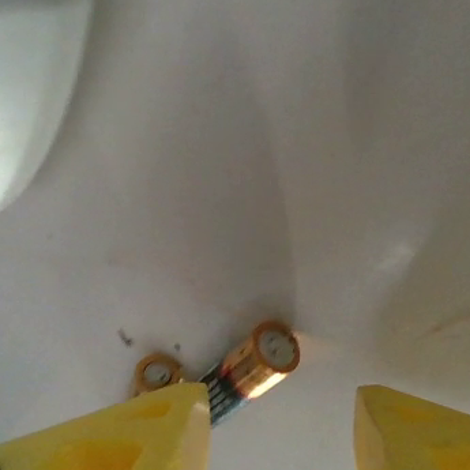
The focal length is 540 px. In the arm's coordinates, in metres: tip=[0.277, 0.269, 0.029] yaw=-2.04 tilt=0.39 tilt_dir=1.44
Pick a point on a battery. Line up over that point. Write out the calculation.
Battery: at (264, 360)
Going straight down, the gripper lands at: (304, 361)
Error right in the picture ≈ -0.005 m
Error up in the picture ≈ 0.006 m
Picture right, in the arm's axes = (cos(yaw), sin(yaw)) = (cos(-2.04), sin(-2.04)) = (-0.452, -0.892)
Picture up, in the arm's axes = (-sin(yaw), cos(yaw)) = (0.892, -0.452)
Move = error right × picture right + error up × picture up = -0.005 × (-0.452, -0.892) + 0.006 × (0.892, -0.452) = (0.008, 0.002) m
Target = tip + move = (0.277, 0.269) + (0.008, 0.002) = (0.285, 0.271) m
Length of the move = √(0.008² + 0.002²) = 0.008 m
Lined up to begin with (within 0.02 m)? 0.008 < 0.02, so yes
